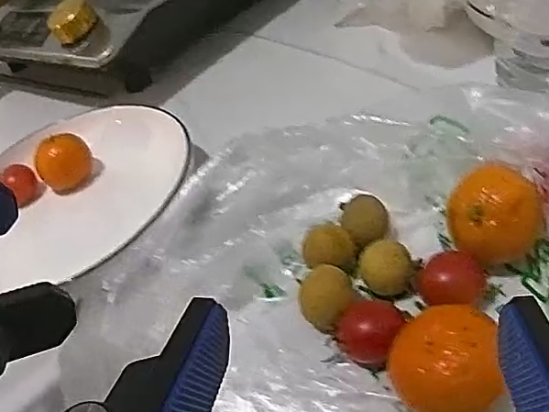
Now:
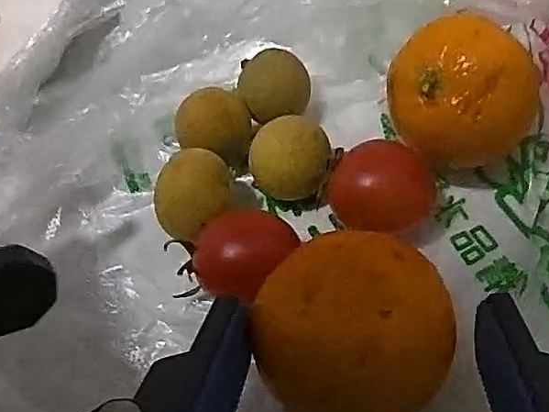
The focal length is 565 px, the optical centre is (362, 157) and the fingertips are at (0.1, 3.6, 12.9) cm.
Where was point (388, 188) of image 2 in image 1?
[457, 280]
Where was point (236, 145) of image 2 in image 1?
[348, 261]
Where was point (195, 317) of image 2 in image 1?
[336, 373]
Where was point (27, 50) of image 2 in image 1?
[174, 202]
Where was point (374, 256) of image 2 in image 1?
[460, 317]
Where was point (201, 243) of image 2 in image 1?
[342, 324]
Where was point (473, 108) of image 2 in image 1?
[504, 226]
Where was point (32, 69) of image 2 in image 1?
[182, 216]
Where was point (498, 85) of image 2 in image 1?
[519, 211]
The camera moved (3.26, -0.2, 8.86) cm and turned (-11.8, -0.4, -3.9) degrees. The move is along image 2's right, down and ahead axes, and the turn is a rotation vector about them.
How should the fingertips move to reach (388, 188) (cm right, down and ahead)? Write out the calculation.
Same point in image 1: (457, 280)
Lens distortion: small
With the camera's turn undone = (457, 280) rotated by (11.8, 0.4, 3.9) degrees = (454, 168)
Shift in x = 454 − 388 = 66 px
Pixels from centre = 454 − 362 = 92 px
Depth = (focal length × move right − pixels from centre × move ahead) / shift = (565 × 3.26 − 92 × 8.86) / 66 = (1841.9 − 815.12) / 66 = 1026.78 / 66 = 15.6 cm
Right of the camera = (x − centre x) × depth / focal length = (388 − 362) × 15.6 / 565 = 0.7 cm
Down from the camera = (y − centre y) × depth / focal length = (188 − 157) × 15.6 / 565 = 0.9 cm
Offset = (right, down, depth) − fingertips = (0.7, 0.9, 15.6) − (0.1, 3.6, 12.9) = (0.6, -2.7, 2.7) cm
Between the fingers? no
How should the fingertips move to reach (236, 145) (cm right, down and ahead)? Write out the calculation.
Same point in image 1: (348, 261)
Lens distortion: small
With the camera's turn undone = (348, 261) rotated by (11.8, 0.4, 3.9) degrees = (349, 143)
Shift in x = 349 − 236 = 113 px
Pixels from centre = 349 − 362 = -13 px
Depth = (focal length × move right − pixels from centre × move ahead) / shift = (565 × 3.26 − (-13) × 8.86) / 113 = (1841.9 − (-115.18)) / 113 = 1957.08 / 113 = 17.3 cm
Right of the camera = (x − centre x) × depth / focal length = (236 − 362) × 17.3 / 565 = -3.9 cm
Down from the camera = (y − centre y) × depth / focal length = (145 − 157) × 17.3 / 565 = -0.4 cm
Offset = (right, down, depth) − fingertips = (-3.9, -0.4, 17.3) − (0.1, 3.6, 12.9) = (-4.0, -4.0, 4.4) cm
Between the fingers? no
